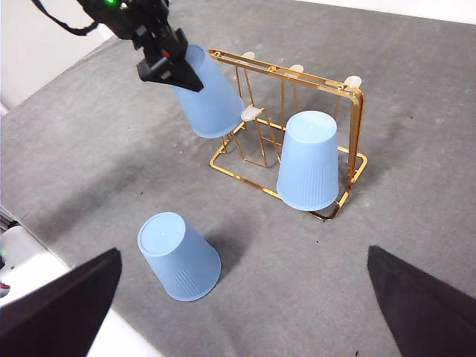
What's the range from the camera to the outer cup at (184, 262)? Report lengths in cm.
About 37.5 centimeters.
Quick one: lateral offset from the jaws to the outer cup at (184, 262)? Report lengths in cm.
Left: 6.7 centimeters.
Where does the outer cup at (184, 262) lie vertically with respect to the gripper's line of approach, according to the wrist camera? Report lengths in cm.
Down: 15.2 centimeters.
